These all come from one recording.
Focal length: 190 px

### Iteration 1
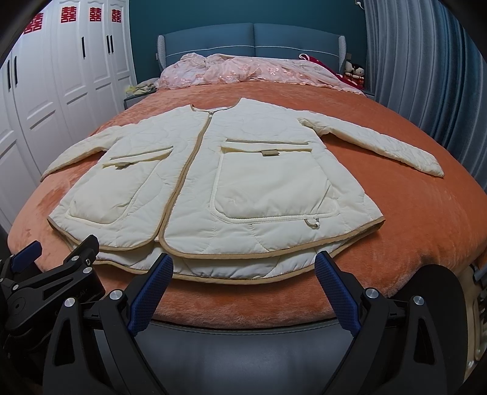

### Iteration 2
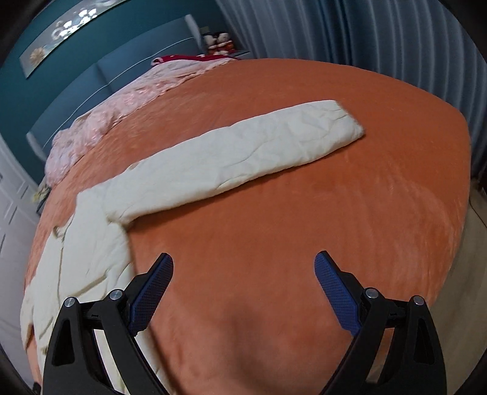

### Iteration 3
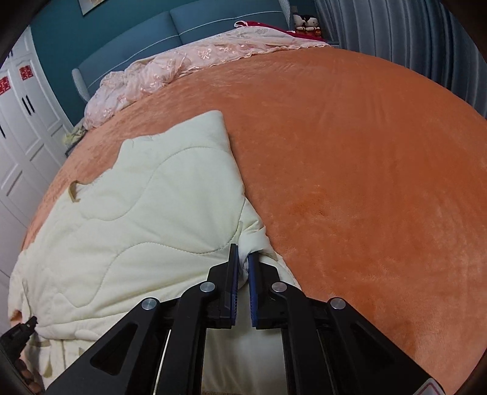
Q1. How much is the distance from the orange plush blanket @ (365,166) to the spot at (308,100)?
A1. Around 18.5cm.

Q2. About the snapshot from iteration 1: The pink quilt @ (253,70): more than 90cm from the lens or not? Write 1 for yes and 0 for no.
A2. 1

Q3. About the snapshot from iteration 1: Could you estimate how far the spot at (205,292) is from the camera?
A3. Around 16.6cm.

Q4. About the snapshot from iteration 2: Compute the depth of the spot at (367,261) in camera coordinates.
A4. Around 13.3cm.

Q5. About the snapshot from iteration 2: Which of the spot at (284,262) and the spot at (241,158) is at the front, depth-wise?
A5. The spot at (284,262).

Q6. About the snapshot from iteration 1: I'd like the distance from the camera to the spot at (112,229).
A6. Around 18.1cm.

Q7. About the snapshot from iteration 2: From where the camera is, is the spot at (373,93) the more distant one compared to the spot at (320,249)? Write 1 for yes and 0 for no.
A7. 1

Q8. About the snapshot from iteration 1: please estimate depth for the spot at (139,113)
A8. Around 72.9cm.

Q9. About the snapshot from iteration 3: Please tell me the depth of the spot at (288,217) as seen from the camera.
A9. Around 15.0cm.

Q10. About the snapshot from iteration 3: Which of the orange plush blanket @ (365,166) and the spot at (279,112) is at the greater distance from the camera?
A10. The spot at (279,112).

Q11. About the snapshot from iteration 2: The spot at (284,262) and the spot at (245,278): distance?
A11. Around 3.8cm.

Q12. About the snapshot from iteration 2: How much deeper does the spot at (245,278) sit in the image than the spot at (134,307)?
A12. Around 10.2cm.

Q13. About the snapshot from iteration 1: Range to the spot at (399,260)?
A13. Around 16.5cm.

